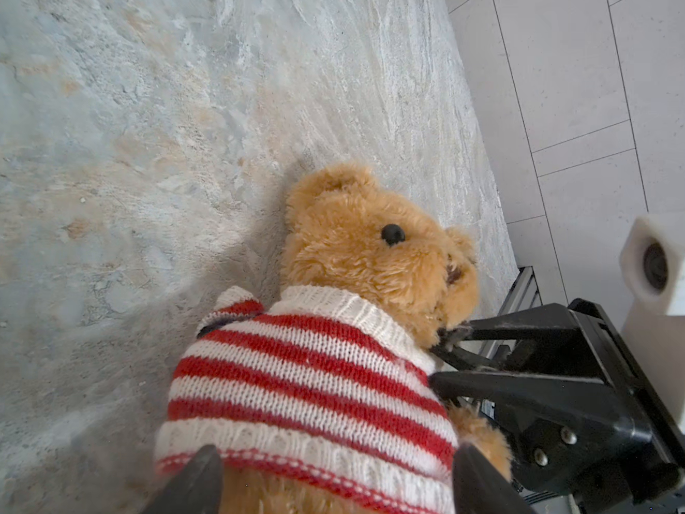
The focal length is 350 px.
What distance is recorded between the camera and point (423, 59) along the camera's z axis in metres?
0.423

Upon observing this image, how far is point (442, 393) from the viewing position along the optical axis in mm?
172

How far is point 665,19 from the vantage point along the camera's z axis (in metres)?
0.436

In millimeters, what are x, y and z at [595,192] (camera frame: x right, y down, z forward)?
(380, -89, 533)

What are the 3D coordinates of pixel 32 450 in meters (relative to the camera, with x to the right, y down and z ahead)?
(-0.114, 0.066, 0.123)

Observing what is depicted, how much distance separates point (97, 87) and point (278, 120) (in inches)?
4.11

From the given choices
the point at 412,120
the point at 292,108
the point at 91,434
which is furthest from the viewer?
the point at 412,120

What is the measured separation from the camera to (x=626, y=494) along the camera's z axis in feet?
0.502

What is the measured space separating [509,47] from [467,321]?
50.4 cm

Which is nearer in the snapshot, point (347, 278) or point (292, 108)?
point (347, 278)

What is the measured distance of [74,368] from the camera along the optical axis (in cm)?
13.6

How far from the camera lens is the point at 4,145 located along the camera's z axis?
131 millimetres

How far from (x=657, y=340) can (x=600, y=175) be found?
1.504 feet

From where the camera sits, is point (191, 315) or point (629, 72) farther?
point (629, 72)

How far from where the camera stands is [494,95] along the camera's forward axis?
1.845ft

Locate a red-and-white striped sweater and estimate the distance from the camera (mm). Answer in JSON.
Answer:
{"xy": [313, 389], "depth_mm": 127}

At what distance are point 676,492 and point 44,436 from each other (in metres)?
0.247

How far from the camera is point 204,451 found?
3.35 inches
